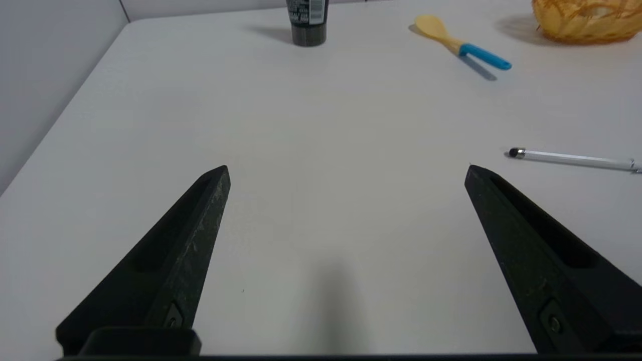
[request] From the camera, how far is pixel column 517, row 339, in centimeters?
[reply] 18.4 centimeters
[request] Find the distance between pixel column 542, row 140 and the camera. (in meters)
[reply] 0.297 meters
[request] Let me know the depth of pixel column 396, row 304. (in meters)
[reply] 0.200 meters
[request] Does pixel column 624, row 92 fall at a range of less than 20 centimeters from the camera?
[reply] No
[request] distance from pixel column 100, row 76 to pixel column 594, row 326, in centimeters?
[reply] 50.9 centimeters
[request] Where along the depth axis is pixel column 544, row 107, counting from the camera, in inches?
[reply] 13.0 inches
